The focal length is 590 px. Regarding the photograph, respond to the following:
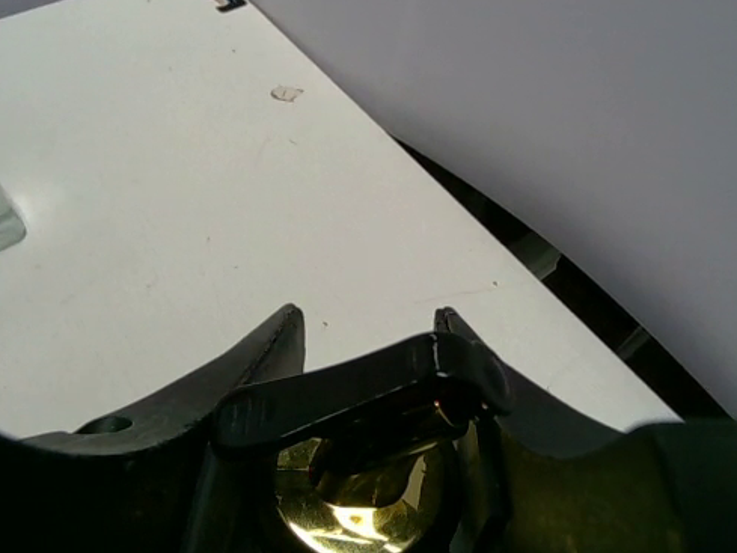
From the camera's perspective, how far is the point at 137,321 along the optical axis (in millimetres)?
452

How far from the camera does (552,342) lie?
0.460 metres

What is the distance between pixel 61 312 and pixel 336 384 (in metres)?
0.430

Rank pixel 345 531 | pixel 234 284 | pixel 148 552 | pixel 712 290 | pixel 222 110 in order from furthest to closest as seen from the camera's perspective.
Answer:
pixel 222 110 > pixel 234 284 > pixel 712 290 > pixel 345 531 > pixel 148 552

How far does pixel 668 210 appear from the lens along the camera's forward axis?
399 millimetres

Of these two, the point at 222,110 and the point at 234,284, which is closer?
the point at 234,284

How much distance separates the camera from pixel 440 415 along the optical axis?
0.291 feet

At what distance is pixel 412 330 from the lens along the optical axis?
460 mm

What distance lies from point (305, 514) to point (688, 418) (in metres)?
0.439

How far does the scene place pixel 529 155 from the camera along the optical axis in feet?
1.604

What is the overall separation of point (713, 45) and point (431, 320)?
26.4cm

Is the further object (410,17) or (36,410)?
(410,17)

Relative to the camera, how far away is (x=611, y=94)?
15.31 inches

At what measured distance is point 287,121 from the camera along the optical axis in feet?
1.890

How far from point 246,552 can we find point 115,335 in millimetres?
394

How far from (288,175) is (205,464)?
0.485 metres

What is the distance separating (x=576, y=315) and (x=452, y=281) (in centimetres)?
10.4

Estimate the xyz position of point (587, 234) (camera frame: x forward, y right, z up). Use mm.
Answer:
(485, 183, 35)

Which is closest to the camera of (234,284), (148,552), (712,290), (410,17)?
(148,552)

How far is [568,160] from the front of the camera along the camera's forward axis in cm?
45.6

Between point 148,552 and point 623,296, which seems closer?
point 148,552

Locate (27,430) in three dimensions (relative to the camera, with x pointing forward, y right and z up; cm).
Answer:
(40.5, -22.7, -10.2)

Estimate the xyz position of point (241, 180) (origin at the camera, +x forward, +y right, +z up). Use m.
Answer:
(0.532, -0.113, 0.087)
